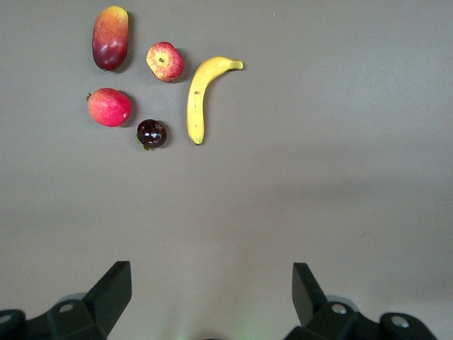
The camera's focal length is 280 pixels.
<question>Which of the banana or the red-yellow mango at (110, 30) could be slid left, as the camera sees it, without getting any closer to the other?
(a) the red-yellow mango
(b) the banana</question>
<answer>a</answer>
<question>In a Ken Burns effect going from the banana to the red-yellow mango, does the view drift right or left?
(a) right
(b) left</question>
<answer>b</answer>
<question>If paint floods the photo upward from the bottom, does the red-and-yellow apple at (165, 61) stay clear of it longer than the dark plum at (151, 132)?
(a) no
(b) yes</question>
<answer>b</answer>
